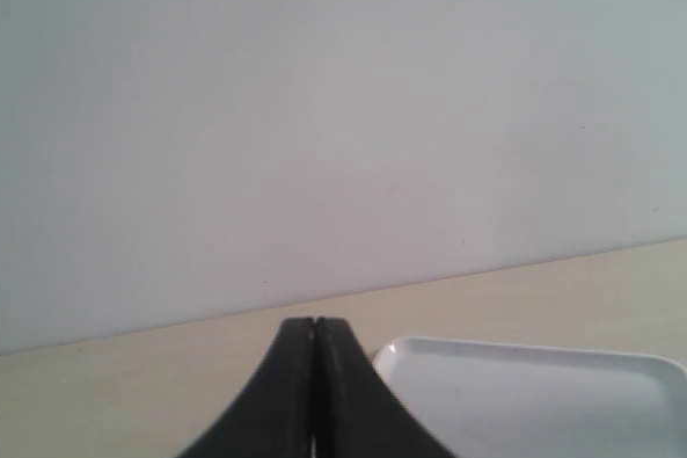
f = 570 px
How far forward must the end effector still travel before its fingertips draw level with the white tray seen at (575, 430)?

That'd be 24.9 cm.

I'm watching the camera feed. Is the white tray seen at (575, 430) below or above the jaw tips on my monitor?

The white tray seen at (575, 430) appears below the jaw tips in the shot.

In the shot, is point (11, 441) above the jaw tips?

Nope.

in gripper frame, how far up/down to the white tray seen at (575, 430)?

Shift 23.8 cm down.

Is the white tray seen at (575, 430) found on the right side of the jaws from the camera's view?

yep

